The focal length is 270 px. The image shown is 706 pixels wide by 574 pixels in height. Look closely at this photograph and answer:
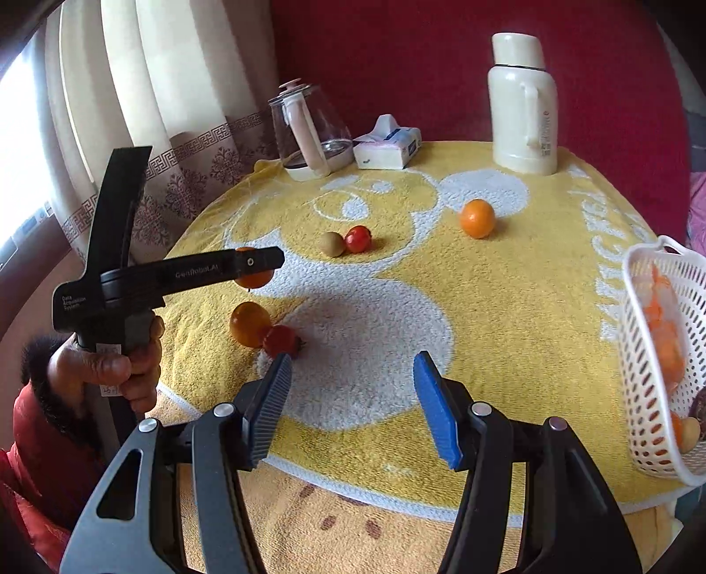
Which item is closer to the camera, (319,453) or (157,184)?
(319,453)

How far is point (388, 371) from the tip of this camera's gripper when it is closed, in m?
0.062

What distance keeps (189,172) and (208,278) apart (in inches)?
31.87

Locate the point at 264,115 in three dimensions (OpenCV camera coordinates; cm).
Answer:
(-33.1, -68.0, 86.3)

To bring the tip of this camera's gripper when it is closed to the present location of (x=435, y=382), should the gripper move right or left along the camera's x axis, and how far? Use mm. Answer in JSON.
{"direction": "right", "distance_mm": 31}

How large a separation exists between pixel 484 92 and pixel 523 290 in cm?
86.2

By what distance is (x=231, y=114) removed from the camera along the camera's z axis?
0.732m

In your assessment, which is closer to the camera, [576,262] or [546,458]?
[546,458]

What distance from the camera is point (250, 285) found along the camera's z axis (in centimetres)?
21.7

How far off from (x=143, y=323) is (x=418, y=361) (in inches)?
6.48

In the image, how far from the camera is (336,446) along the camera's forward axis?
0.147 meters

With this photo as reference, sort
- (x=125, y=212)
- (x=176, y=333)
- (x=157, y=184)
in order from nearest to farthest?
1. (x=125, y=212)
2. (x=176, y=333)
3. (x=157, y=184)

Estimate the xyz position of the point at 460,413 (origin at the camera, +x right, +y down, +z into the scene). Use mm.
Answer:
(36, 40, 76)

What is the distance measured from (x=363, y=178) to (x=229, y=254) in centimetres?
35.3

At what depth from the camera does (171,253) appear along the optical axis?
42.8 cm

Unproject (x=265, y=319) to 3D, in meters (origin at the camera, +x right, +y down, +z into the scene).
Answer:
(-0.069, 0.024, 0.215)

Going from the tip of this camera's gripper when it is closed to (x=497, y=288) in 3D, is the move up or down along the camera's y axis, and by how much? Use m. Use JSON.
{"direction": "up", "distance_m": 0.037}

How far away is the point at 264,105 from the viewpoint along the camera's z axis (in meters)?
0.875

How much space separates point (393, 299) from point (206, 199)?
82.1cm

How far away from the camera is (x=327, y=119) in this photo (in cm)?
45.9

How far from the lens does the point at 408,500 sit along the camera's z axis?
0.112 m

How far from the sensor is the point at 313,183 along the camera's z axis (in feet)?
1.561

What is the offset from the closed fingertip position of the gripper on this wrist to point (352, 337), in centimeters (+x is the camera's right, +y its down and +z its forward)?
(0.1, 0.1, 8.3)

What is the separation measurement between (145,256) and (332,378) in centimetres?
61.7

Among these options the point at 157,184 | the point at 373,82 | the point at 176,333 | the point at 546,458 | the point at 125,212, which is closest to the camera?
the point at 546,458

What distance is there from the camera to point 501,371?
157 mm
